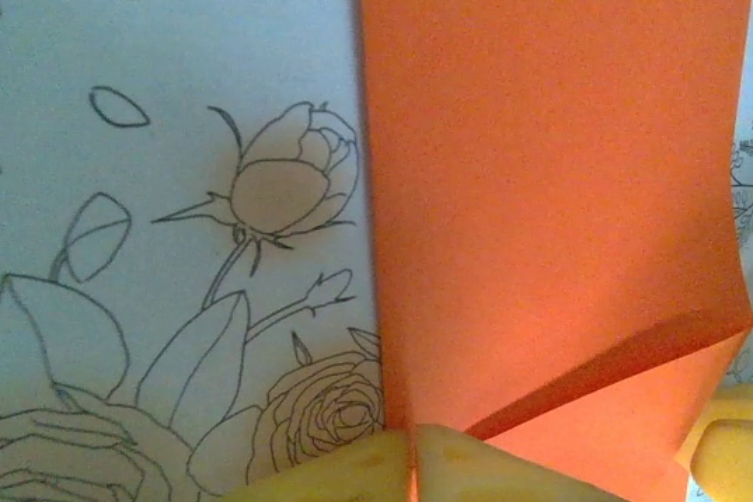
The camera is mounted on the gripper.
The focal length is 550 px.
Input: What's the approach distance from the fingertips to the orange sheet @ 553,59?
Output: 0.025 meters
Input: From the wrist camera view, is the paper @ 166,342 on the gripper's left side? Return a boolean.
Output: True
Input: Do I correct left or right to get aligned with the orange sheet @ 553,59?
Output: Right
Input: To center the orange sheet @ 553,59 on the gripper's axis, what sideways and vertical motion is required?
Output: Right by 0.023 meters, up by 0.061 meters
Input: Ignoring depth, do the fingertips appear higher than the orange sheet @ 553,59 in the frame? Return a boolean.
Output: False
